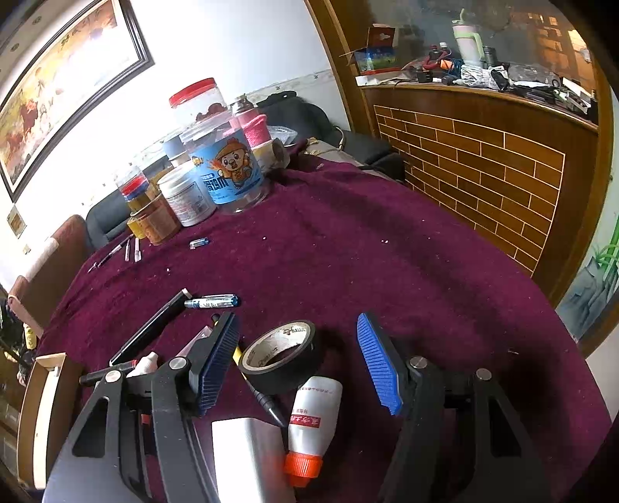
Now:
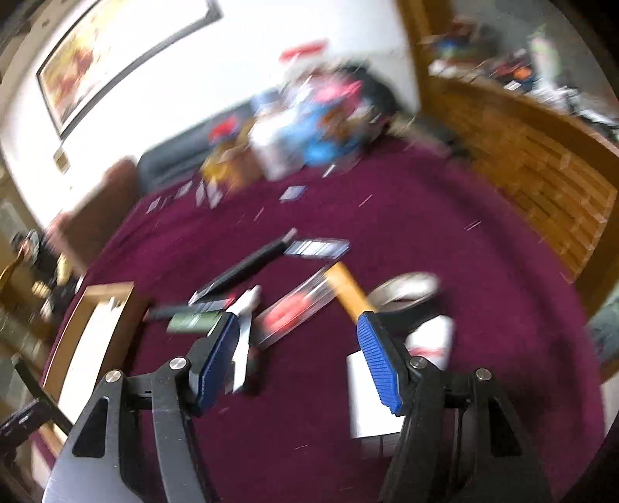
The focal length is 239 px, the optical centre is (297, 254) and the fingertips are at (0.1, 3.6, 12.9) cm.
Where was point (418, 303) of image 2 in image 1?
[286, 361]
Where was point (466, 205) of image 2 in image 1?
[375, 218]
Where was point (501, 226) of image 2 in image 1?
[419, 235]
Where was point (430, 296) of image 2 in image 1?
[298, 353]
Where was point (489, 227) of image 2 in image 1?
[402, 240]
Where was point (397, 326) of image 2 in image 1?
[271, 389]
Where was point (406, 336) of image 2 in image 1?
[287, 399]
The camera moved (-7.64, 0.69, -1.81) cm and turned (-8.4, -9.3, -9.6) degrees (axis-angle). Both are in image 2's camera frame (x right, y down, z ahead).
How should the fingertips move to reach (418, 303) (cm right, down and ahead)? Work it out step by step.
In image 1: (286, 361)
Lens distortion: too large to triangulate
Estimated depth ≈ 15.0 cm
Right of the camera ≈ 8.5 cm
Down from the camera ≈ 3.5 cm
Offset = (right, down, depth) − fingertips = (8.5, 3.5, 15.0) − (0.1, 3.6, 12.9) = (8.4, -0.1, 2.1) cm
Is that point where the fingertips would close? no
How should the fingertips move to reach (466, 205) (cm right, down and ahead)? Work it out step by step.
In image 1: (375, 218)
Lens distortion: too large to triangulate
Estimated depth ≈ 23.3 cm
Right of the camera ≈ 20.6 cm
Down from the camera ≈ -5.9 cm
Offset = (right, down, depth) − fingertips = (20.6, -5.9, 23.3) − (0.1, 3.6, 12.9) = (20.5, -9.5, 10.4) cm
Is that point where the fingertips would close? no
